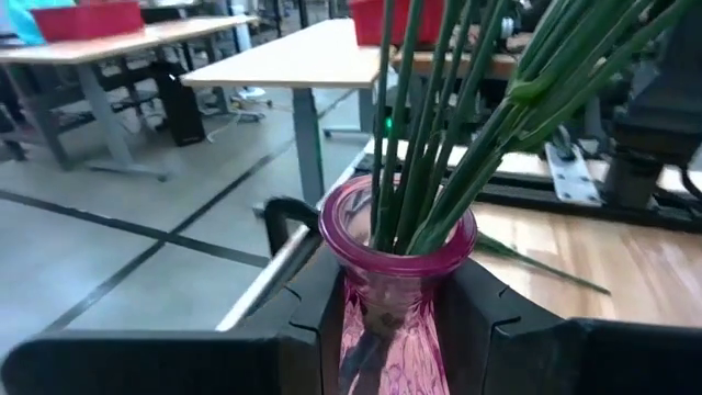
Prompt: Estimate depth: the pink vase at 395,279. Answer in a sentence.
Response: Measured from the camera, the pink vase at 395,279 is 8 cm away.

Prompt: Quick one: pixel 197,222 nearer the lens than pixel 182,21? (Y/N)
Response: Y

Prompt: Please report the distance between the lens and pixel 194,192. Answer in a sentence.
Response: Relative to the camera, pixel 194,192 sits at a depth of 228 cm.

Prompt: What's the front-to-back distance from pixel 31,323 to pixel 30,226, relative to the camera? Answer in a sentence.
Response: Depth-wise, pixel 30,226 exceeds pixel 31,323 by 60 cm.

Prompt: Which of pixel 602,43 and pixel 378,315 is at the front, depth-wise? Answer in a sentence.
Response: Of pixel 602,43 and pixel 378,315, the one in front from the camera's view is pixel 602,43.

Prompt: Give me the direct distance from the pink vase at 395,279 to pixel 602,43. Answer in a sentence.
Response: The pink vase at 395,279 and pixel 602,43 are 6 cm apart.

